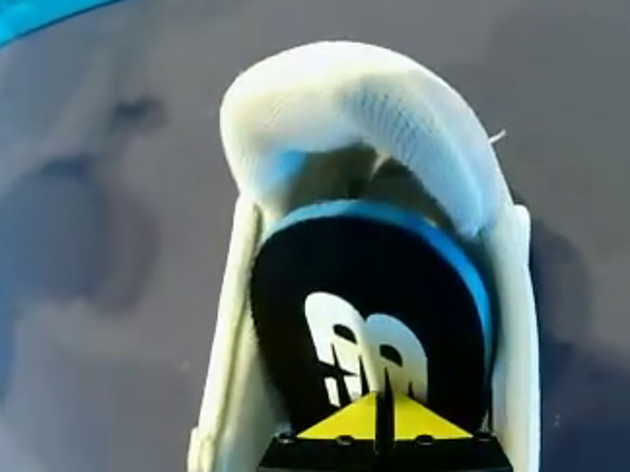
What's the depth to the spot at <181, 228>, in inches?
8.0 inches
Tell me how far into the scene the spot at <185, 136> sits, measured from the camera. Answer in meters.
0.210 meters
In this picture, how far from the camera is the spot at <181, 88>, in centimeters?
21.7 centimeters
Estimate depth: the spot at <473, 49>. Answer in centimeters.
16.7 centimeters
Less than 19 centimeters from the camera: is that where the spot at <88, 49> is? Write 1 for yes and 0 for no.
0
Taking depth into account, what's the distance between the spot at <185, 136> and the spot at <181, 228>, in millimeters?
49 millimeters
